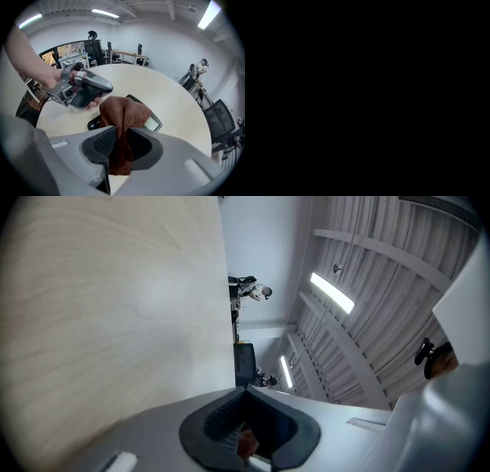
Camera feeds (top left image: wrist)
| viewer distance to point column 117, row 58 | 2.81m. |
| point column 157, row 74 z distance from camera | 0.49m. |
| camera-nearest of point column 95, row 69 and point column 169, row 120 | Point column 169, row 120. |
